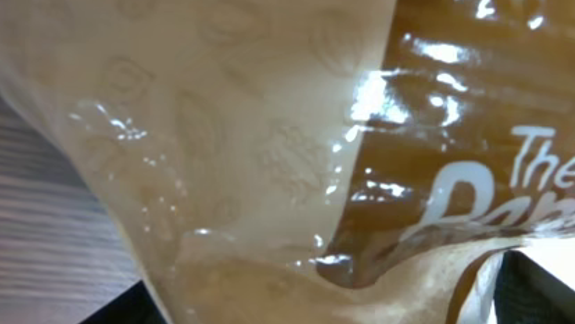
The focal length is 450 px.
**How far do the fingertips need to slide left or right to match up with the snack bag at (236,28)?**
left by 14 mm

